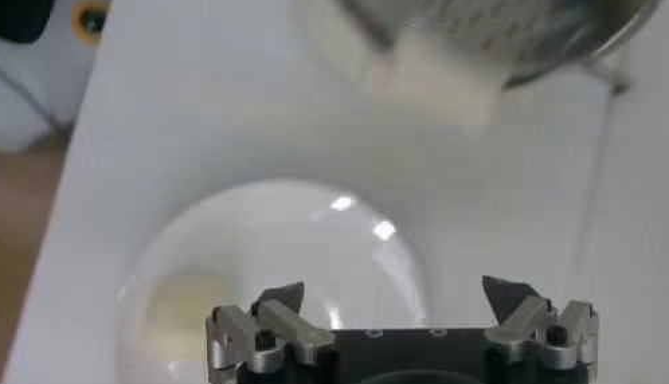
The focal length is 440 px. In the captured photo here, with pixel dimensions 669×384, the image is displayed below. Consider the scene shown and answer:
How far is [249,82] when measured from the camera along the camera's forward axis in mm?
464

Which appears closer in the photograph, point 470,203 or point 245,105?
point 245,105

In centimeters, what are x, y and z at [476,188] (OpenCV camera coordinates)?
(17.2, -0.4, 52.3)

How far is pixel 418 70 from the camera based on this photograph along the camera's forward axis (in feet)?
0.96

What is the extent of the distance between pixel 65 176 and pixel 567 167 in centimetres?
56.5

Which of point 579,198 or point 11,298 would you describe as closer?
point 579,198

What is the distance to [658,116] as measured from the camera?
0.50 m

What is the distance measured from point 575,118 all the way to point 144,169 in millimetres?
515

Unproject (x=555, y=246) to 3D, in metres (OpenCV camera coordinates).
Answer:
(0.286, 0.071, 0.549)

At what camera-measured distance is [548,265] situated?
0.55 meters

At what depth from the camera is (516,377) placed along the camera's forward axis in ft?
0.46

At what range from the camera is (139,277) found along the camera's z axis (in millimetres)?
429

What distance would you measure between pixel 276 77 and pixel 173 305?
25.0 cm

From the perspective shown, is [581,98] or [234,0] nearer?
[234,0]

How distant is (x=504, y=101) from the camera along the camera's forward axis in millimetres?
528

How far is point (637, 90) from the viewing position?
54.1 centimetres

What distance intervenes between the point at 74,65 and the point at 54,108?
93 mm

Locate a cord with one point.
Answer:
(594,187)

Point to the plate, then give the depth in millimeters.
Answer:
(305, 254), 475 millimeters
